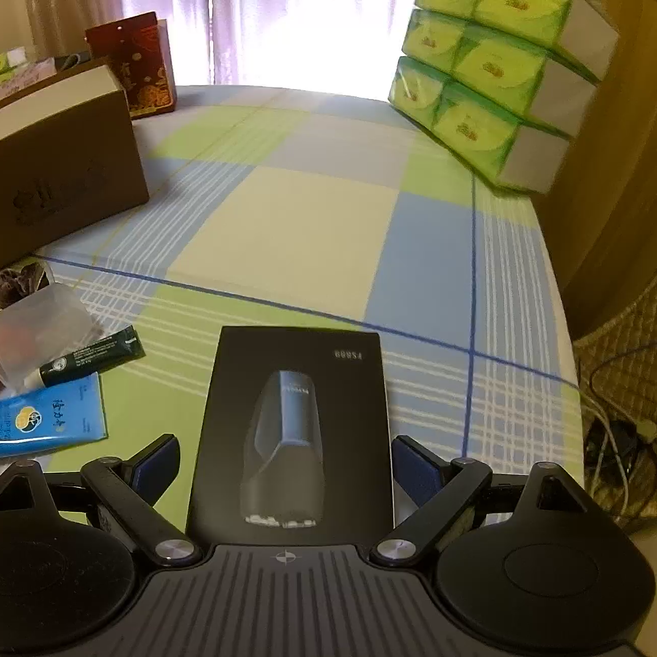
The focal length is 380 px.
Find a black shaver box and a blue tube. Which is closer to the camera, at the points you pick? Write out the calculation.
Black shaver box: pixel (294, 405), depth ≈ 13.2 cm
Blue tube: pixel (18, 425), depth ≈ 18.4 cm
Depths: 13.2 < 18.4
Closer to the camera: black shaver box
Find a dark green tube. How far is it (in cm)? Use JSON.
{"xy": [89, 357], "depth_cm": 21.6}
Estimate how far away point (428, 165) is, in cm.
36.3
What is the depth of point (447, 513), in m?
0.07
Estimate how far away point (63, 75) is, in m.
0.34
